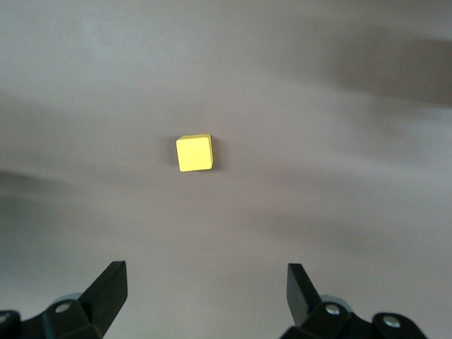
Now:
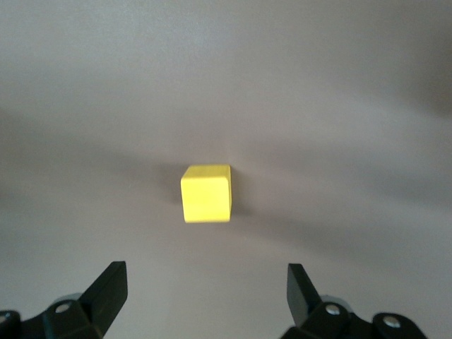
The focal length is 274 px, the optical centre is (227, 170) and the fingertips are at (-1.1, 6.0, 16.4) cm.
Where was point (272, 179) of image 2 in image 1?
[241, 142]
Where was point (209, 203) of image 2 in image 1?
[197, 157]
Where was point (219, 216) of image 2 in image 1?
[205, 166]
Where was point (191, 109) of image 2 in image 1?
[180, 94]
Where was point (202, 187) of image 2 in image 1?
[191, 145]
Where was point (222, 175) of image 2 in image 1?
[205, 136]
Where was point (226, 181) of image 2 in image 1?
[208, 140]
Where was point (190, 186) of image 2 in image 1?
[183, 145]
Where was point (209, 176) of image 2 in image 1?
[196, 137]
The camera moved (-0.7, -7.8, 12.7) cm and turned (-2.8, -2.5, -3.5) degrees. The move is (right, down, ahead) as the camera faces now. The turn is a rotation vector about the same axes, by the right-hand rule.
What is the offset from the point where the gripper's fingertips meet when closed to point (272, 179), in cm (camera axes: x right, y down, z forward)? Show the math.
Same point in image 1: (241, 142)
Lens distortion: small
Corrected for the turn = (241, 142) rotated by (2.8, 2.5, 3.5) degrees = (255, 130)
Parallax in y = 130 − 179 = -49 px
Pixels from centre = 130 − 170 = -40 px
Depth = (focal length × move down − pixels from centre × move ahead) / parallax = (274 × (-7.8) − (-40) × 12.7) / (-49) = (-2137.2 − (-508)) / (-49) = -1629.2 / (-49) = 33.2 cm
Right of the camera = (x − centre x) × depth / focal length = (272 − 227) × 33.2 / 274 = 5.5 cm
Down from the camera = (y − centre y) × depth / focal length = (179 − 170) × 33.2 / 274 = 1.1 cm
From the fingertips = (right, down, depth) − fingertips = (5.5, 1.1, 33.2) − (-1.1, 6.0, 16.4) = (6.6, -4.9, 16.8) cm
Is that point where the fingertips would close? no
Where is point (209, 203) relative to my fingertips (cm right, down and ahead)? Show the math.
Same point in image 1: (197, 157)
Lens distortion: small
Corrected for the turn = (197, 157) rotated by (2.8, 2.5, 3.5) degrees = (210, 142)
Parallax in y = 142 − 203 = -61 px
Pixels from centre = 142 − 170 = -28 px
Depth = (focal length × move down − pixels from centre × move ahead) / parallax = (274 × (-7.8) − (-28) × 12.7) / (-61) = (-2137.2 − (-355.6)) / (-61) = -1781.6 / (-61) = 29.2 cm
Right of the camera = (x − centre x) × depth / focal length = (209 − 227) × 29.2 / 274 = -1.9 cm
Down from the camera = (y − centre y) × depth / focal length = (203 − 170) × 29.2 / 274 = 3.5 cm
From the fingertips = (right, down, depth) − fingertips = (-1.9, 3.5, 29.2) − (-1.1, 6.0, 16.4) = (-0.8, -2.5, 12.8) cm
Is that point where the fingertips would close? no
